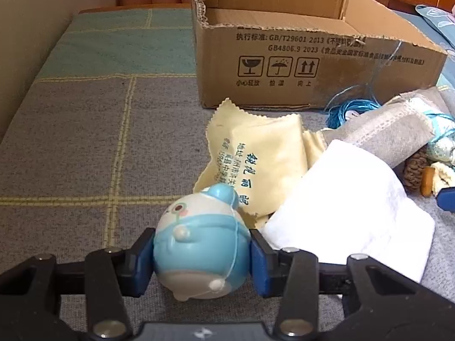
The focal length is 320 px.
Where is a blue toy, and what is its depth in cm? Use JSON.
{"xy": [202, 238], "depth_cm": 11.8}
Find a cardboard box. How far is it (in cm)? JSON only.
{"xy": [278, 41], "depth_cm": 22.3}
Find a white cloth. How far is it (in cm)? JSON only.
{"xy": [349, 206], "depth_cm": 18.0}
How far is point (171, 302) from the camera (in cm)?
15.5
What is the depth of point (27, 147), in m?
0.232
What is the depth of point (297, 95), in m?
0.263
